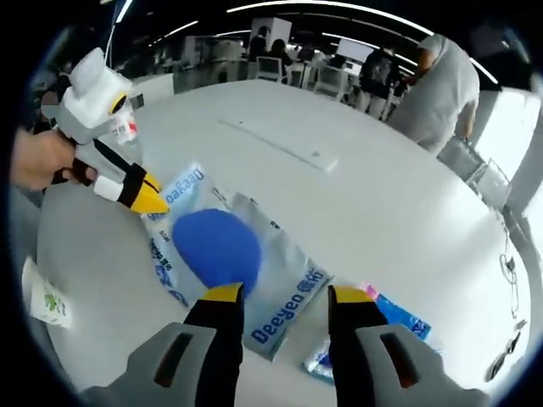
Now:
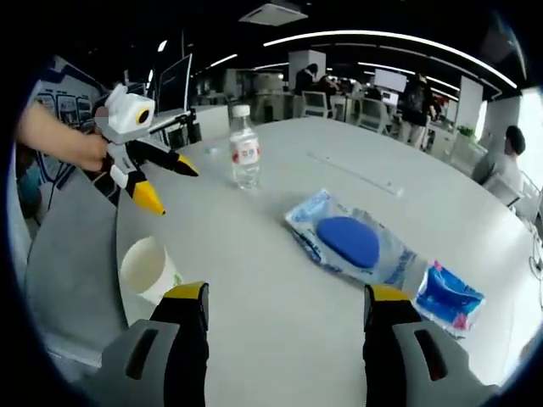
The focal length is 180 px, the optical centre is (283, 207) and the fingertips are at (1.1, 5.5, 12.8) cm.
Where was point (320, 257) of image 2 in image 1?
[168, 277]
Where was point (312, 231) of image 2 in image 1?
[166, 235]
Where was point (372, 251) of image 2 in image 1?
[247, 270]
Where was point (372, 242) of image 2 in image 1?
[250, 253]
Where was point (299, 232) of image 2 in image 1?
[150, 237]
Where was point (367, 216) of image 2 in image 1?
[254, 207]
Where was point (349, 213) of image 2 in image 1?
[227, 202]
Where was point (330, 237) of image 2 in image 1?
[186, 246]
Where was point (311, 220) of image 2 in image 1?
[171, 215]
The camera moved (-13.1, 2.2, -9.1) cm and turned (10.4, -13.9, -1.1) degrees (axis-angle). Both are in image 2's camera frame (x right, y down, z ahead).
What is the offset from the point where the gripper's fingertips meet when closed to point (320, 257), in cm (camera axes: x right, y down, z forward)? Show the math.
Match in image 1: (168, 277)
Lens distortion: too large to triangulate
Depth by eye ≈ 23.8 cm
Right of the camera ≈ 5.1 cm
Down from the camera ≈ 6.9 cm
From the fingertips = (right, down, depth) - fingertips = (5.1, 6.9, 23.8) - (1.1, 5.5, 12.8) = (4.0, 1.4, 11.0) cm
Between the fingers? no
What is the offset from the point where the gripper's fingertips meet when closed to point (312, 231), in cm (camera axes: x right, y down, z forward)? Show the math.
Match in image 1: (166, 235)
Lens distortion: too large to triangulate
Depth by eye ≈ 27.3 cm
Right of the camera ≈ 4.5 cm
Down from the camera ≈ 3.8 cm
From the fingertips = (right, down, depth) - fingertips = (4.5, 3.8, 27.3) - (1.1, 5.5, 12.8) = (3.4, -1.7, 14.5) cm
Between the fingers? no
